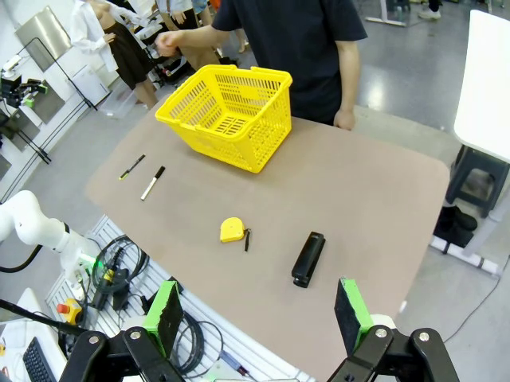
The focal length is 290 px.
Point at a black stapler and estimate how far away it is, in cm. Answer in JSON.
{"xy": [304, 268], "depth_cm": 56.8}
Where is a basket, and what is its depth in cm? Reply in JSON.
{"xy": [229, 111], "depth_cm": 97.3}
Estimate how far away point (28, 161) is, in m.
3.436
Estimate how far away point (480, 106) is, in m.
0.695
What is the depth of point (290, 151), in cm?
81.1
